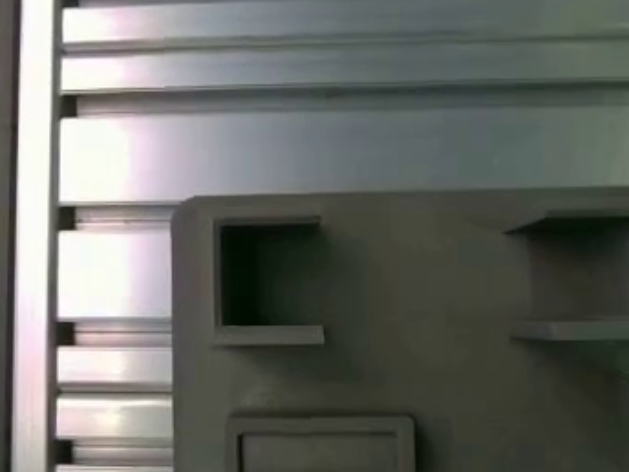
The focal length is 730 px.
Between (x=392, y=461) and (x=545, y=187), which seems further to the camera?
(x=545, y=187)

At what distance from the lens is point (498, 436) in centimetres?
23.6

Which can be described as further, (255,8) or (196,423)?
(255,8)

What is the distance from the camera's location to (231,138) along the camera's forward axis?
0.812 feet

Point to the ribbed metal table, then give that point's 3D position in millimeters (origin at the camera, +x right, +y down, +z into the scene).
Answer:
(425, 39), at (37, -67, 254)

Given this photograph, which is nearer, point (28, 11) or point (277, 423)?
point (277, 423)

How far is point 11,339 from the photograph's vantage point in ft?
0.789

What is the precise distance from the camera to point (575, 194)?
9.73 inches

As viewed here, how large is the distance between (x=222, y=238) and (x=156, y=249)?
0.046 meters

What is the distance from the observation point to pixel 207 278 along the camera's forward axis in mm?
199

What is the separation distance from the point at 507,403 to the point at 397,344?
0.127 feet

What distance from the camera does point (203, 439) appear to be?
9.09 inches

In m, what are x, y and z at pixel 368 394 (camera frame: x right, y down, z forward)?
(0.017, 0.051, 0.235)

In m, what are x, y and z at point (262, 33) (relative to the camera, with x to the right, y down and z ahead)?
(-0.018, -0.070, 0.252)

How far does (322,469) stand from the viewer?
222 mm

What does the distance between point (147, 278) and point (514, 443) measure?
5.12 inches

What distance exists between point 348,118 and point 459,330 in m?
0.079

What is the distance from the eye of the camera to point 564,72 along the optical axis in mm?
255

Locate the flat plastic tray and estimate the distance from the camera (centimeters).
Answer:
(478, 403), 23.6 centimeters
